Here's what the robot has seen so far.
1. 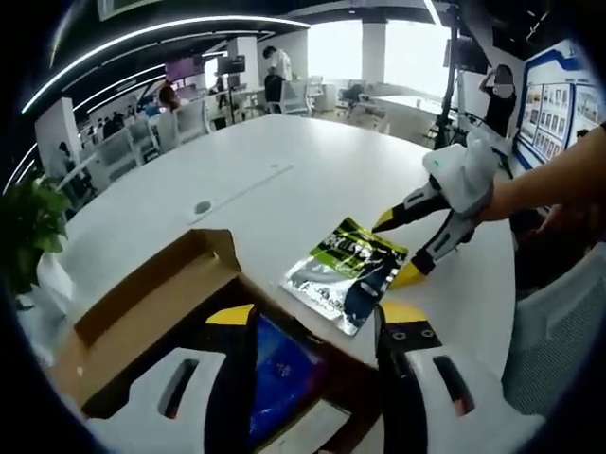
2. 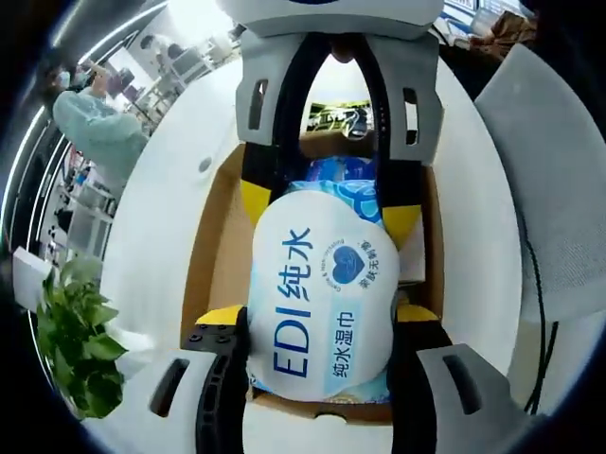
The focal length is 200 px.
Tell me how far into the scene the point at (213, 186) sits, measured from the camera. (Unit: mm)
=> 297
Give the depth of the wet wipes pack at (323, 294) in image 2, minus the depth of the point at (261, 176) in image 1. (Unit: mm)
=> -375
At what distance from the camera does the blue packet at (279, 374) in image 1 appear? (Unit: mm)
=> 119
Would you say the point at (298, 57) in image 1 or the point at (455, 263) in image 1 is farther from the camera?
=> point at (298, 57) in image 1
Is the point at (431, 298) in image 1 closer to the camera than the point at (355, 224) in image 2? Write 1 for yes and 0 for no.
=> 0
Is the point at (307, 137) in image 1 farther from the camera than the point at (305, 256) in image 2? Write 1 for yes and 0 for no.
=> 1
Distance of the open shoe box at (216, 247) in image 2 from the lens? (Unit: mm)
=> 286
